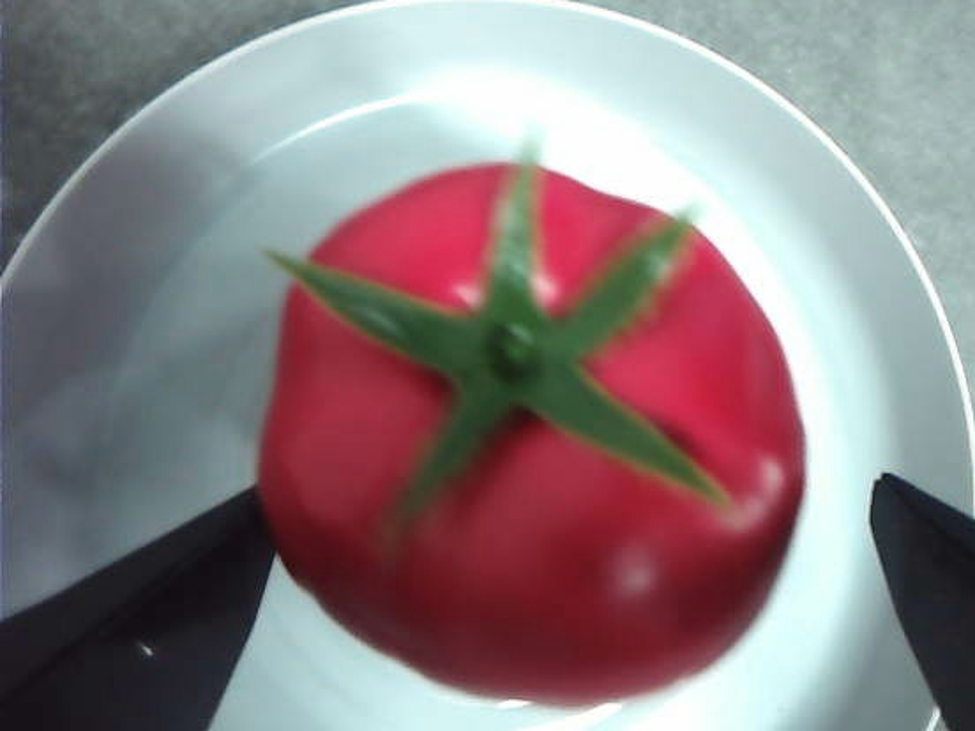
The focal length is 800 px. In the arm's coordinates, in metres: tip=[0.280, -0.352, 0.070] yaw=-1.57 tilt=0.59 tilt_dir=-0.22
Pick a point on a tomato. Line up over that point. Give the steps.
Tomato: pixel (532, 449)
Spot straight below the gripper: (585, 500)
Gap right in the picture ≈ -0.011 m
Gap up in the picture ≈ 0.007 m
Picture right, in the arm's axes = (cos(yaw), sin(yaw)) = (cos(-1.57), sin(-1.57)) = (0.001, -1.000)
Picture up, in the arm's axes = (-sin(yaw), cos(yaw)) = (1.000, 0.001)
Move = gap right × picture right + gap up × picture up = -0.011 × (0.001, -1.000) + 0.007 × (1.000, 0.001) = (0.007, 0.011) m
Target = tip + move = (0.280, -0.352) + (0.007, 0.011) = (0.287, -0.341) m
Length of the move = √(0.007² + 0.011²) = 0.013 m
Lined up already (within 0.02 m)? 0.013 < 0.02, so yes
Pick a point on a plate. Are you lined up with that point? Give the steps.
Plate: pixel (848, 237)
Spot straight below the gripper: (585, 500)
Gap right in the picture ≈ 0.063 m
Gap up in the picture ≈ 0.055 m
Picture right, in the arm's axes = (cos(yaw), sin(yaw)) = (cos(-1.57), sin(-1.57)) = (0.001, -1.000)
Picture up, in the arm's axes = (-sin(yaw), cos(yaw)) = (1.000, 0.001)
Move = gap right × picture right + gap up × picture up = 0.063 × (0.001, -1.000) + 0.055 × (1.000, 0.001) = (0.055, -0.063) m
Target = tip + move = (0.280, -0.352) + (0.055, -0.063) = (0.335, -0.415) m
Length of the move = √(0.055² + (-0.063)²) = 0.084 m
Lined up (within 0.02 m)? 0.084 ≥ 0.02, so no
